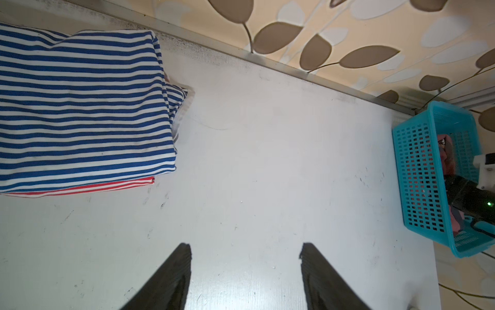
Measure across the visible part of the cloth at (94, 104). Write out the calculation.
Actual size ≈ 16.5 cm
Edges: (94, 30), (94, 184)
Apparent size = 184 - 30 = 154 px
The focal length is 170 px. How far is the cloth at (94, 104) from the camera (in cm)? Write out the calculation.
Distance from the camera = focal length * actual size / apparent size = 170 * 16.5 / 154 = 18.2 cm
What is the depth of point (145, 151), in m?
0.200
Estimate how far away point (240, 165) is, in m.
0.330
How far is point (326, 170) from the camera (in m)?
0.410
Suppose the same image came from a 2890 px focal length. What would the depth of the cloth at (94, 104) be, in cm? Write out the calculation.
Distance from the camera = focal length * actual size / apparent size = 2890 * 16.5 / 154 = 309.6 cm
